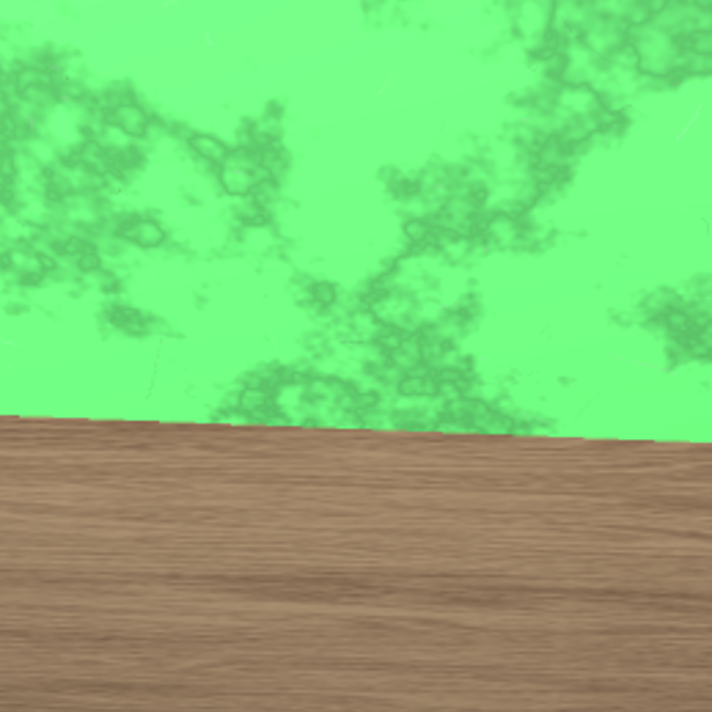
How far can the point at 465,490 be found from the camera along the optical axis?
59.72 inches

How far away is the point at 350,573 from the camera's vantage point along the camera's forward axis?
163.7cm

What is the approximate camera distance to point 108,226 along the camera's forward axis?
1.568 ft

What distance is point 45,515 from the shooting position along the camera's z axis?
1.605 m

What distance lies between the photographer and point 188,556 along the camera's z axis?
163.8 cm

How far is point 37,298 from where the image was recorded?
1.656 feet
